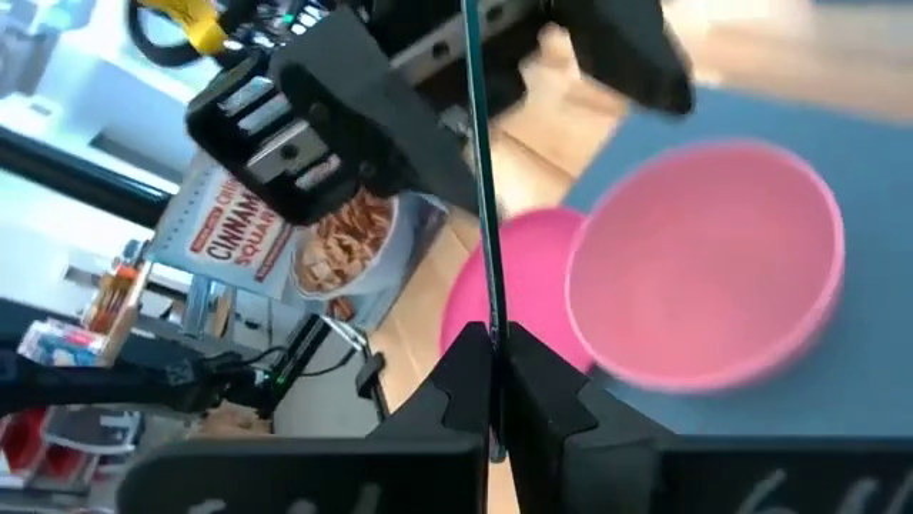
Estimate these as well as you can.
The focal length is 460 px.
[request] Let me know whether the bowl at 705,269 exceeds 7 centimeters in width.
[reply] Yes
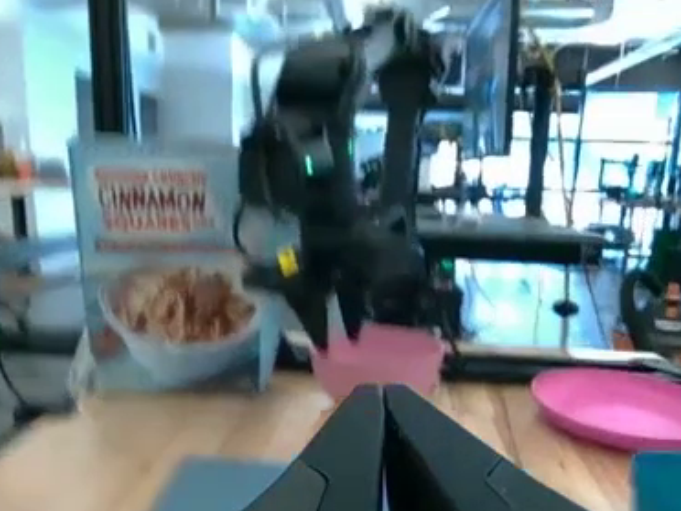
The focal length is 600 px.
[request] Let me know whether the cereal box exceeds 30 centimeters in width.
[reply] No
